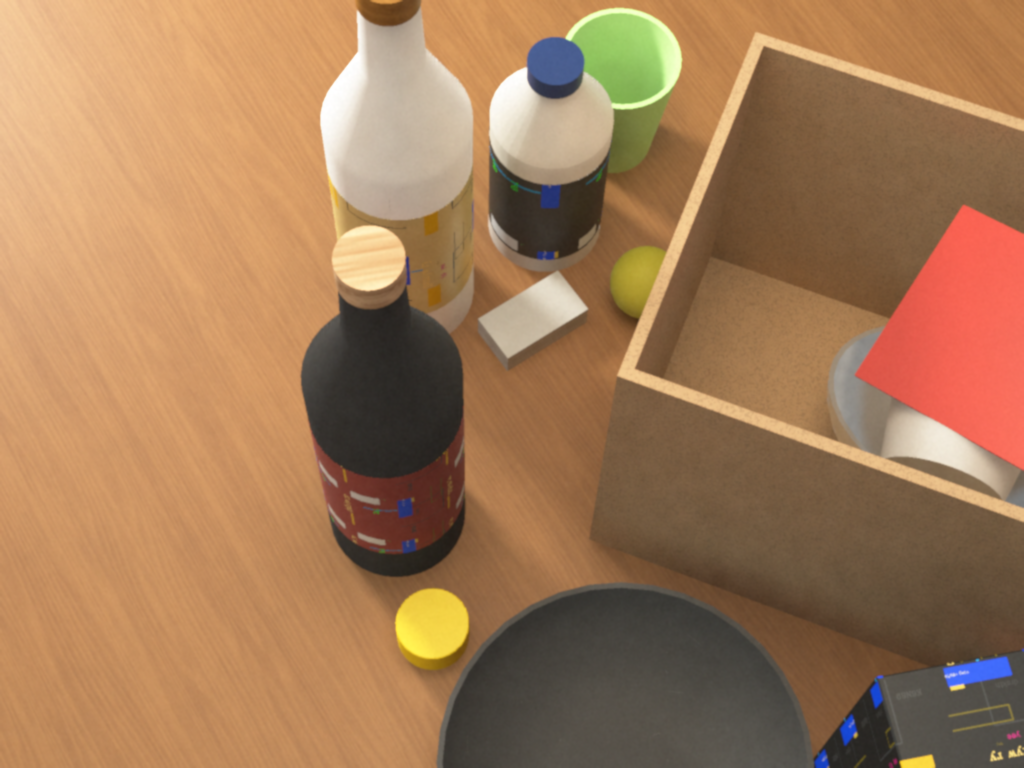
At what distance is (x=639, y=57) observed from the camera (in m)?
1.07

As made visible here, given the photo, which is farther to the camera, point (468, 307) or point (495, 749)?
point (468, 307)

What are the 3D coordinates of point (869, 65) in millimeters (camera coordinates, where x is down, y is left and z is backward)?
(-202, -227, -1139)

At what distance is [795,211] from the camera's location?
1.00 metres

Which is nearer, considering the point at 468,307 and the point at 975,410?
the point at 975,410

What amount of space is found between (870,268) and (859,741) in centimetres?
31.4

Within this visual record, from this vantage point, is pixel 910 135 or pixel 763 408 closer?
pixel 910 135

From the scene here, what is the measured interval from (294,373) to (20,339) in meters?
0.16

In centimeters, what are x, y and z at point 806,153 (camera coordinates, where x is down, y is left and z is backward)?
(-12.1, -15.5, -94.6)

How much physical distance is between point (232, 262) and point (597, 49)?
0.25 m

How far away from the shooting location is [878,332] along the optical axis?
1.01 m

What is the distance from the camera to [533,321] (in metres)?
1.04

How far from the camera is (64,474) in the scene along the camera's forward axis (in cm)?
101.5

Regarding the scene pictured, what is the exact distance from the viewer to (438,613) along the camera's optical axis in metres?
0.96

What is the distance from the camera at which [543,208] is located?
100.5 cm

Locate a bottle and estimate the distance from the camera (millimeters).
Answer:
(548, 159), 963 millimeters

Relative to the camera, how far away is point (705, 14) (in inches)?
45.40

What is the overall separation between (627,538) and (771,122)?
0.776ft
